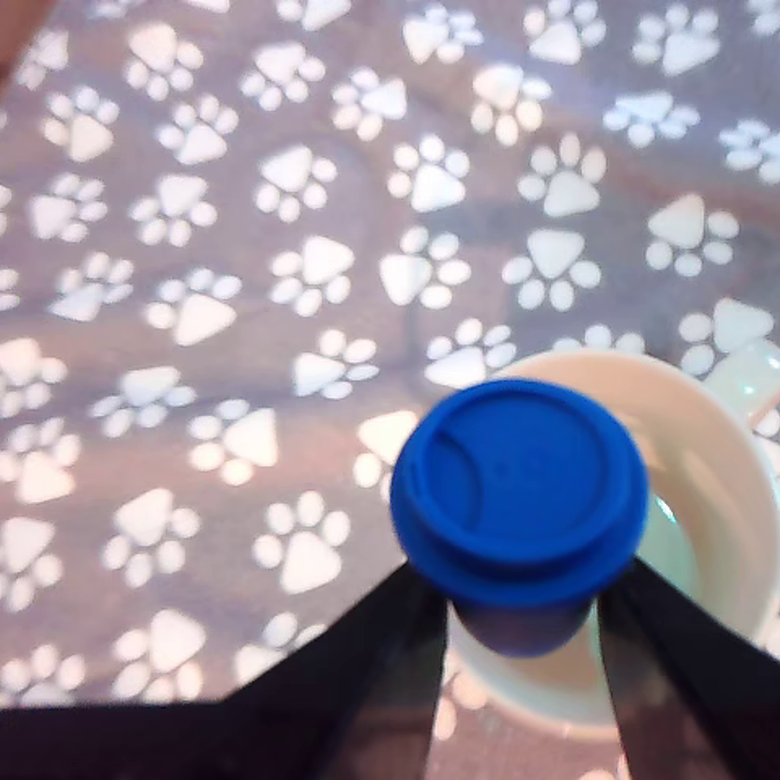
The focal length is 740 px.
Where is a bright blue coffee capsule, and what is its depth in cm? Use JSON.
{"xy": [519, 488], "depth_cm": 8.9}
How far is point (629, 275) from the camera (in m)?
0.261
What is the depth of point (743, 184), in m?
0.264
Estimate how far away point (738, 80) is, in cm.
27.9
